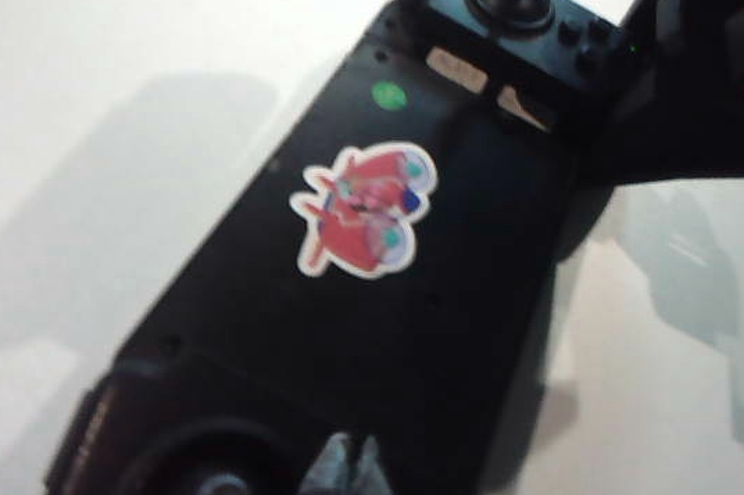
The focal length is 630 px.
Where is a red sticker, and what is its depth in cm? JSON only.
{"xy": [364, 208], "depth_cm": 16.2}
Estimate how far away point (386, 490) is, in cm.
8.4
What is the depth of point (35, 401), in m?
0.141
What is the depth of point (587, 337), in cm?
20.4
